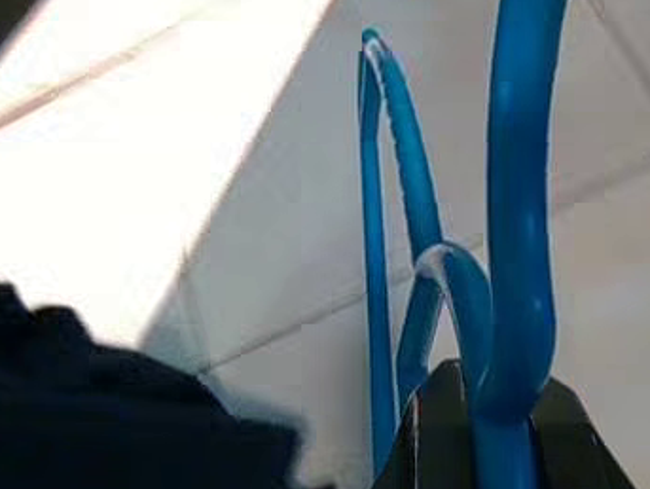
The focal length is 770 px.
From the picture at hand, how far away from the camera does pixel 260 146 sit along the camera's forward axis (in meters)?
1.003

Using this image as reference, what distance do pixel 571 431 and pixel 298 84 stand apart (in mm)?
969

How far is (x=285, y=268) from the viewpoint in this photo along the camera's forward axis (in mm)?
913

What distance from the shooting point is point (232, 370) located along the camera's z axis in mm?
884

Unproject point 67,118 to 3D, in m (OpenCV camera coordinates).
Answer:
(-0.367, -0.180, 1.174)

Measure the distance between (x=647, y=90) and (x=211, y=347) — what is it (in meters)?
0.574

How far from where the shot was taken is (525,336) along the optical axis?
74 millimetres

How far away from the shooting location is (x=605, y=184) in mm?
796

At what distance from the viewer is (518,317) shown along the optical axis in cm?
7.4

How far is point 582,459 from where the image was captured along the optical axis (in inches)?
2.87

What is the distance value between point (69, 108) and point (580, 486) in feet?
3.925

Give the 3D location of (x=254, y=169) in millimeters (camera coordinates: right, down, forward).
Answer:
(-86, -93, 992)

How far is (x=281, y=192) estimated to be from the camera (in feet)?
3.154

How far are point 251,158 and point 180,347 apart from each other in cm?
25.4

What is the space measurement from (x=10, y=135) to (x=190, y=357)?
512 millimetres

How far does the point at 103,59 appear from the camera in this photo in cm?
119.8

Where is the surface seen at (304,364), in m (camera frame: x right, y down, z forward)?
(-0.022, 0.132, 0.849)
